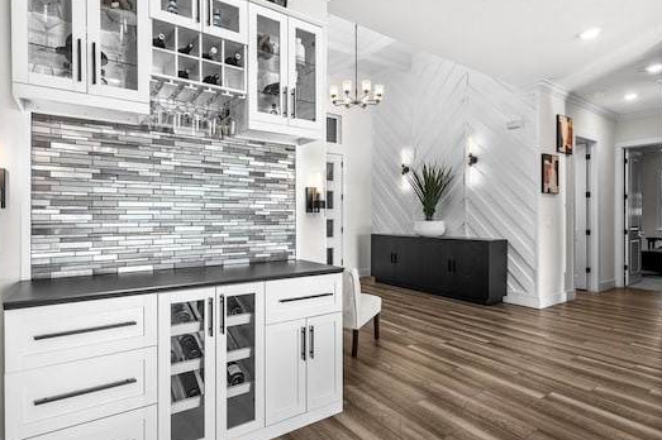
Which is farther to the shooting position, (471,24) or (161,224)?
(471,24)

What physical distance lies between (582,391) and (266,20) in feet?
10.5

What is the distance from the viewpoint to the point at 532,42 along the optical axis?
400 centimetres

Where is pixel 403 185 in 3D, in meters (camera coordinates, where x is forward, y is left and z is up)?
(7.02, -1.27, 0.61)

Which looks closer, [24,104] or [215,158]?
[24,104]

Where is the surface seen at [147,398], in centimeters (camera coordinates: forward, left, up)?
(176, 81, -80)

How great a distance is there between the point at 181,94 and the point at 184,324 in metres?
1.30

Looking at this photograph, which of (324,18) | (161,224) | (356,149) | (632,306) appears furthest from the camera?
(356,149)

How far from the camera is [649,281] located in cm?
741

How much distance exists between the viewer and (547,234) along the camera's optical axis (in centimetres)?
533

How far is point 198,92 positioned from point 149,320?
4.24 ft

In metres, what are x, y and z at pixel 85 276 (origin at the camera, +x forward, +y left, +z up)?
(2.10, 1.30, -0.30)

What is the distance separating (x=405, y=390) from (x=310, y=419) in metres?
0.77

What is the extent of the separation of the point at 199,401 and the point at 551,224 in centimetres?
511

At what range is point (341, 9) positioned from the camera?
340cm

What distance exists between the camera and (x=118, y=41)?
1.98 metres

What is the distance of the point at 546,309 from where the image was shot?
5.14 metres

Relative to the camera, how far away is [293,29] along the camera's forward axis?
2488mm

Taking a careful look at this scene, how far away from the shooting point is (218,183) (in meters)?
2.58

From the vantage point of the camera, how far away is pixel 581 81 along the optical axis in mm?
5204

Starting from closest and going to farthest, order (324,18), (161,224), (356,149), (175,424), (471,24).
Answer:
(175,424) < (161,224) < (324,18) < (471,24) < (356,149)

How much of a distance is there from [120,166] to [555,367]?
3.43 metres

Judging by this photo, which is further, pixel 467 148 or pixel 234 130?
pixel 467 148
